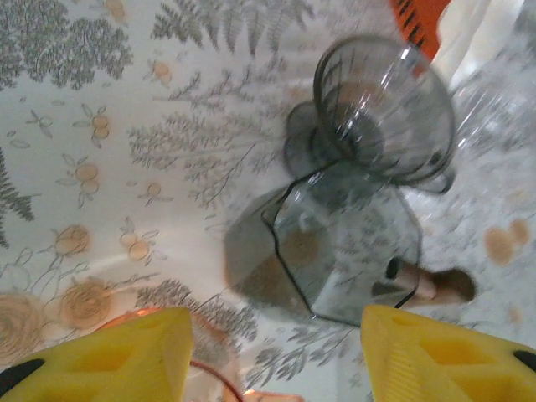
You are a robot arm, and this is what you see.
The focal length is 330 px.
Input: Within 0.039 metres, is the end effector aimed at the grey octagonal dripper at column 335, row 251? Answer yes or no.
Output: No.
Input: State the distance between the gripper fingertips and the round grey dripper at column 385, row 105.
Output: About 0.204 metres.
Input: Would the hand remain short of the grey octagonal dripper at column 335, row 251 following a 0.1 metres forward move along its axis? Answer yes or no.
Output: Yes.
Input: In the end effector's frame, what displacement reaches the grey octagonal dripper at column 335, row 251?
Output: Right by 0.049 metres, down by 0.078 metres, forward by 0.149 metres.
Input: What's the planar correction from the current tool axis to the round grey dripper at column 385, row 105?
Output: Right by 0.084 metres, up by 0.030 metres.
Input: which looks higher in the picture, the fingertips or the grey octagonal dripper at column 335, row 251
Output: The grey octagonal dripper at column 335, row 251.
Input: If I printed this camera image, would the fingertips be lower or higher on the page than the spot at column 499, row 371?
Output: Higher.
